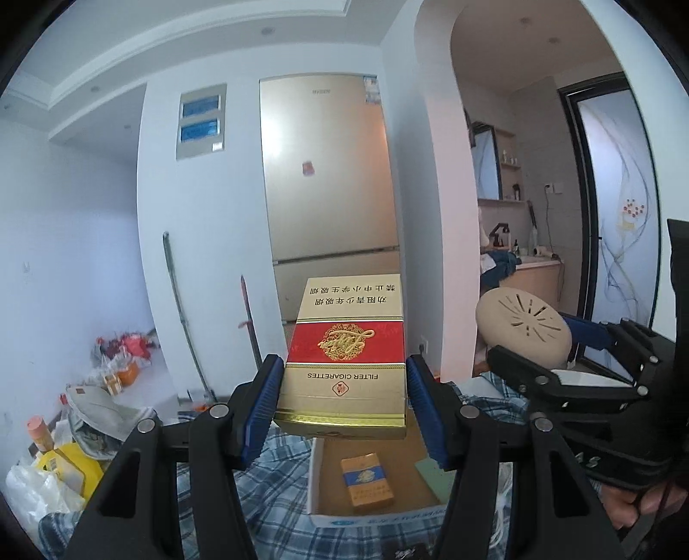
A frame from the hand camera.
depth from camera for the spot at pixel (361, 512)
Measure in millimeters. The spot at pixel (361, 512) sits about 240 mm away.
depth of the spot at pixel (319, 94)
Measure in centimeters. That's 89.1 cm.
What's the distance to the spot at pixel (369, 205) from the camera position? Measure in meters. I'd estimate 1.038 m.
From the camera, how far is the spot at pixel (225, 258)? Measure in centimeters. The camera is 145.5 cm from the spot at pixel (225, 258).
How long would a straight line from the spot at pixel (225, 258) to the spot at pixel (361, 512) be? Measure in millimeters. My estimate is 1489 mm.
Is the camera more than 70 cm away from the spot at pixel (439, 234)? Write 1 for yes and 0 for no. 1
